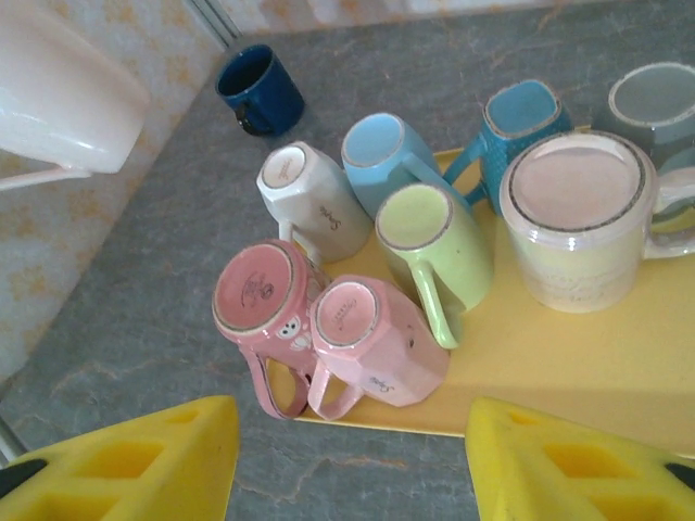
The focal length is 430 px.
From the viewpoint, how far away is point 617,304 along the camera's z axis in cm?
31.5

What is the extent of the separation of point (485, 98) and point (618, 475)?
0.457m

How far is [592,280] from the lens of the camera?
272 mm

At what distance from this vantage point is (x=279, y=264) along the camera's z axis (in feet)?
1.051

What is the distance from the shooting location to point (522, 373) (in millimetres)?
322

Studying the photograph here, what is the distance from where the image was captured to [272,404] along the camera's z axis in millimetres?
337

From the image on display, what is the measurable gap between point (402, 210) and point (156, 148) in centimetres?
60.6

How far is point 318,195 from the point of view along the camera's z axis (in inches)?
14.51

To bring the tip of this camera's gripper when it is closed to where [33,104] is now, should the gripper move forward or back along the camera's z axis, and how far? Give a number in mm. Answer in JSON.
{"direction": "forward", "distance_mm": 103}

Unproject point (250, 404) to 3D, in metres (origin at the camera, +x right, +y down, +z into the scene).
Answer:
(-0.100, 0.145, 0.416)

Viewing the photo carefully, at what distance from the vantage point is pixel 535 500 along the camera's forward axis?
0.199 ft

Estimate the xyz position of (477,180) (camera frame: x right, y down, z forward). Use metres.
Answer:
(0.123, -0.075, 0.415)

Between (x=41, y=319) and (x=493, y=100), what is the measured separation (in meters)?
0.725

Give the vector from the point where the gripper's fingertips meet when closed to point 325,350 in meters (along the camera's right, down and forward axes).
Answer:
(-0.018, 0.026, 0.185)

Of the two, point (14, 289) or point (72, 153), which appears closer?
point (72, 153)

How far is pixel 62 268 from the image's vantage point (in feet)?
2.208

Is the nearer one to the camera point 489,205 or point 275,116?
point 489,205

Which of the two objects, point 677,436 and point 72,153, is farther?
point 677,436

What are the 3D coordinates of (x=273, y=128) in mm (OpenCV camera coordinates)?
(-105, -172, 566)

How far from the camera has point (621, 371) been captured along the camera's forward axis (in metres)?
0.295

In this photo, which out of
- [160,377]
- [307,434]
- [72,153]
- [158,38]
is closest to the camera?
[72,153]

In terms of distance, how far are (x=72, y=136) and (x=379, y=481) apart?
314mm

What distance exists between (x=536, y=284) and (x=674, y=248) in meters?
0.094

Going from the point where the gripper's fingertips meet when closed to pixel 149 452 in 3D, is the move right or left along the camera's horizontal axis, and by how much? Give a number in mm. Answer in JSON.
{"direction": "left", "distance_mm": 34}

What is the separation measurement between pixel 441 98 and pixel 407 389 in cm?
33.6

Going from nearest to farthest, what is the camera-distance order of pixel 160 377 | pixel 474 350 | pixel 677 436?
pixel 677 436 → pixel 474 350 → pixel 160 377

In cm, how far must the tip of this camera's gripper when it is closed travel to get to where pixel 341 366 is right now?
19.1
